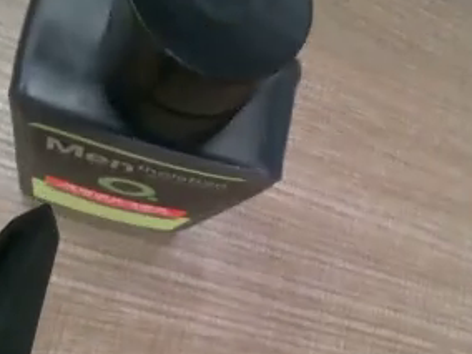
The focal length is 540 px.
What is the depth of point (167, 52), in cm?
7.4
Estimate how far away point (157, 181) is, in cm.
12.5
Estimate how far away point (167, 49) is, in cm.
7.4
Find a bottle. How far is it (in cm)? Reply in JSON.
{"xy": [157, 68], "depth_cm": 8.0}
